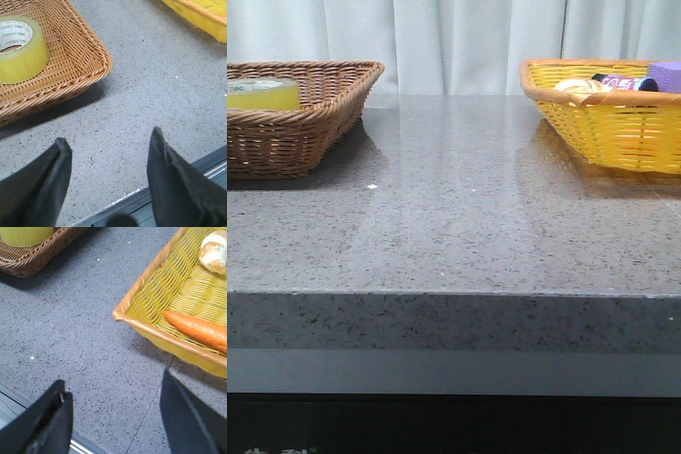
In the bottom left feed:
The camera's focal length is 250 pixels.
1. Range to the carrot at column 219, row 335 in inches?
around 12.3 inches
2. What advance is still needed to bring the fingertips level with the croissant at column 224, row 247 in inches?
around 13.5 inches
3. Work out how far left or right the croissant at column 224, row 247 is from the claw. [inches]
right: 7.3 inches
4. Measure how far the croissant at column 224, row 247 sits above or below the gripper's centerline in the wrist view. [inches]
up: 2.1 inches
5. If you want to line up with the carrot at column 219, row 335, is it a left or a right move?
right
